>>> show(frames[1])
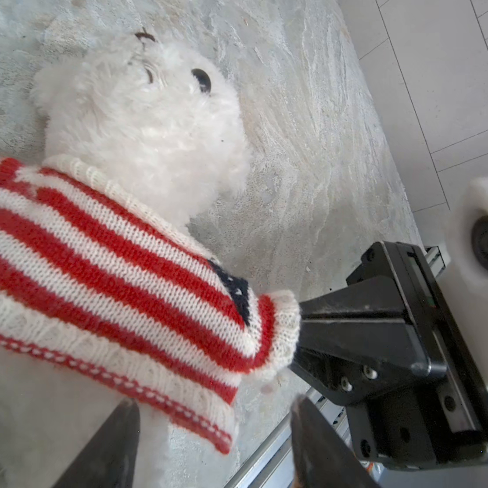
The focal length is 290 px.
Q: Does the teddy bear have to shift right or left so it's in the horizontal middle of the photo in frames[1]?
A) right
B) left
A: A
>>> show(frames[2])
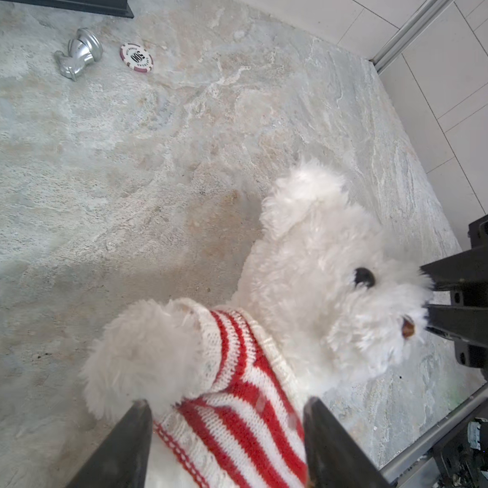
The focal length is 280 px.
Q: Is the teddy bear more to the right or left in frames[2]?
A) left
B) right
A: B
